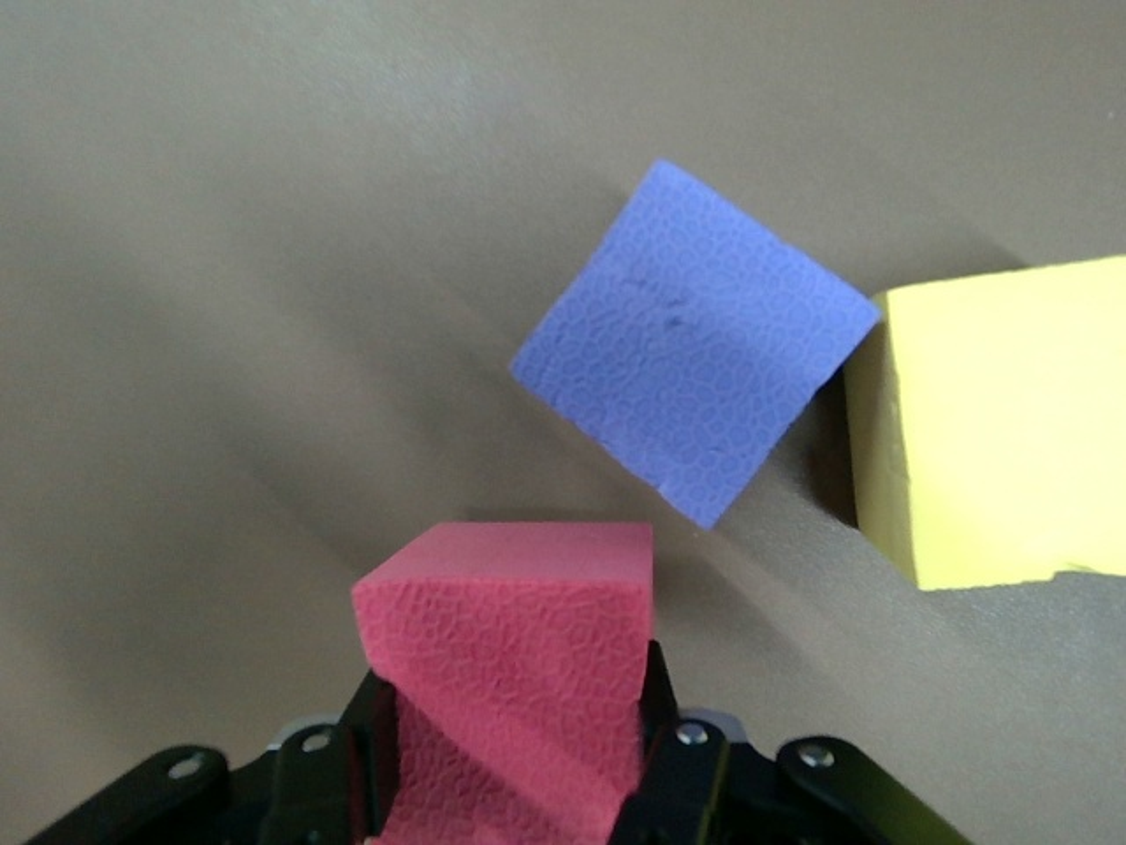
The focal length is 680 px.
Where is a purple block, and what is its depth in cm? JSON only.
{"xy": [697, 333], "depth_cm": 14.5}
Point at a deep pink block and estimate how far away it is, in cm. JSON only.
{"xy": [511, 629], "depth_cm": 13.1}
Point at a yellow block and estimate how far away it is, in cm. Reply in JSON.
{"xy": [987, 382], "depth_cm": 13.6}
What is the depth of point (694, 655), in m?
0.207
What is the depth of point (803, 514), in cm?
19.9
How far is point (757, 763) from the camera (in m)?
0.114
